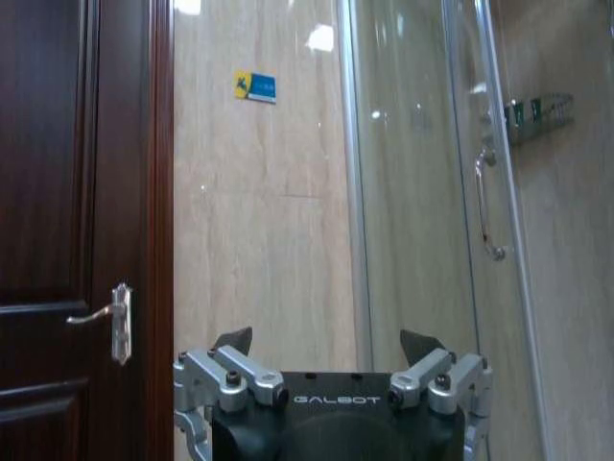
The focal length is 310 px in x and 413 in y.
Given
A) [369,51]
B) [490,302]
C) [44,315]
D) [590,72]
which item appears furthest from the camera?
[590,72]

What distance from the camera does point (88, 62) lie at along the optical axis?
32.23 inches

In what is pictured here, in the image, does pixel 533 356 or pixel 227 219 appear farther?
pixel 227 219

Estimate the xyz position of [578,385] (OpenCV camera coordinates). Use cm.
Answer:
(94.1, 39.3, 108.8)

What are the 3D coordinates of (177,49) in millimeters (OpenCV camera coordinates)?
(-350, -370, 824)

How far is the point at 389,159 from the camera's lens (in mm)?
885

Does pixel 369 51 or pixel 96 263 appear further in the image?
pixel 369 51

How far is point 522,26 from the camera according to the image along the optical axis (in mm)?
1352

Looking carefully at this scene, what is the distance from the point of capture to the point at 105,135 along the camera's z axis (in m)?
0.811

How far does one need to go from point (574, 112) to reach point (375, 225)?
91.7 centimetres

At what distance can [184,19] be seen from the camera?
33.09 inches

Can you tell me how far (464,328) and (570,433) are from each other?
861mm

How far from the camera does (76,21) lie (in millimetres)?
820

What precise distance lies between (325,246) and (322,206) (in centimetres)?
9.1

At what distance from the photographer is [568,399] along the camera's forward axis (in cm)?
111.0

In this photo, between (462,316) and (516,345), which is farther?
(462,316)

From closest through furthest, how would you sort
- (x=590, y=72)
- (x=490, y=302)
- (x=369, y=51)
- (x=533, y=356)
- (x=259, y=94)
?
(x=533, y=356), (x=490, y=302), (x=259, y=94), (x=369, y=51), (x=590, y=72)

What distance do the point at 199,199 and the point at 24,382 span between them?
48.2 cm

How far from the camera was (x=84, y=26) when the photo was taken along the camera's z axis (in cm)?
82.6

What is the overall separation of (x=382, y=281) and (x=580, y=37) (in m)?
1.078

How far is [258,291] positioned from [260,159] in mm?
274

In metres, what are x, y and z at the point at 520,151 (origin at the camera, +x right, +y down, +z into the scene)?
(0.911, -0.274, 1.343)

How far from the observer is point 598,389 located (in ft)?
3.418
